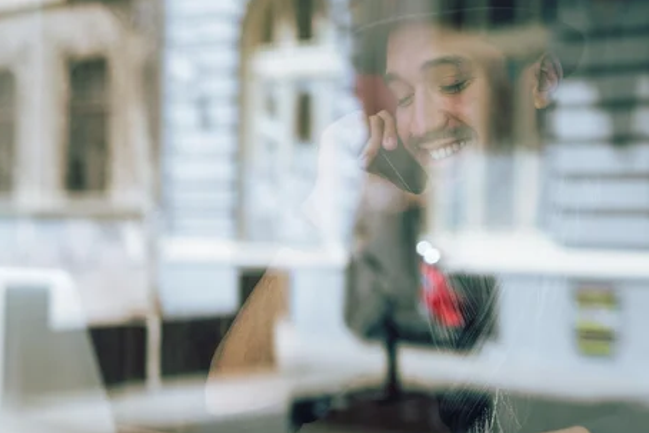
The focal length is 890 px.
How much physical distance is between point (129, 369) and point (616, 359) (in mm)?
2139

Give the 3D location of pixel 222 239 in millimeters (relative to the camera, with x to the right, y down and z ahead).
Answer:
(-600, 135, 5275)

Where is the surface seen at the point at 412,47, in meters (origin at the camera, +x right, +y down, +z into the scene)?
(0.06, -0.11, 0.57)

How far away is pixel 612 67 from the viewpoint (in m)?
3.91

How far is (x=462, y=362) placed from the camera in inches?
23.1

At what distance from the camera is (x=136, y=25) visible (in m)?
6.43

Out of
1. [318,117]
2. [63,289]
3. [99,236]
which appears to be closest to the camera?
[63,289]

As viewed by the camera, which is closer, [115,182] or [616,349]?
[616,349]

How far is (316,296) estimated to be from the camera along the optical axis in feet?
8.96

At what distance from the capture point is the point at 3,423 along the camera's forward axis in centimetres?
260

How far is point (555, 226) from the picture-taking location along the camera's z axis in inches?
146

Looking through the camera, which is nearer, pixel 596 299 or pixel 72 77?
pixel 596 299

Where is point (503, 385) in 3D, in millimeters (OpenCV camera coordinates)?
(125, 117, 613)

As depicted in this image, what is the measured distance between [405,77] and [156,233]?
532cm

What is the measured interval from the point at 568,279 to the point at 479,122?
9.49ft

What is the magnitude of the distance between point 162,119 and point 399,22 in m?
5.47

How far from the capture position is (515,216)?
163 inches

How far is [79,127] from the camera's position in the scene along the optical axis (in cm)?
701

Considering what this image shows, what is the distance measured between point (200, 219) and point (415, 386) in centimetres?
490

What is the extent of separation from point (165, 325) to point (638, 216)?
2368 mm

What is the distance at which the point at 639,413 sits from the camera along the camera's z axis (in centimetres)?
63

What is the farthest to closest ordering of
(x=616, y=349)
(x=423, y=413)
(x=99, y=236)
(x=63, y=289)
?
(x=99, y=236)
(x=616, y=349)
(x=63, y=289)
(x=423, y=413)

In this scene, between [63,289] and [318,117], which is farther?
[318,117]
